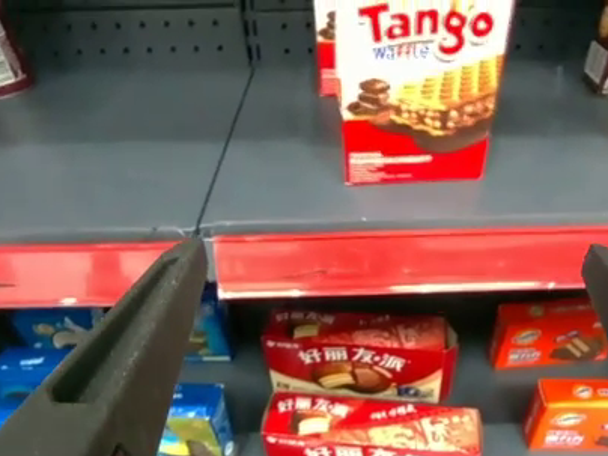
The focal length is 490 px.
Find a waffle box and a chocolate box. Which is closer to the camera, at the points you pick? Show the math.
Waffle box: pixel (420, 50), depth: about 30.1 cm
Chocolate box: pixel (390, 449), depth: about 50.6 cm
Compare the depths: 30.1 < 50.6
Closer to the camera: waffle box
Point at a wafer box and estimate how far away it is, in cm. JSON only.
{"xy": [584, 419], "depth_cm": 56.4}
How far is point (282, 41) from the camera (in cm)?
50.6
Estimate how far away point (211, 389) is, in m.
0.561
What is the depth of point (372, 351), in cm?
61.0
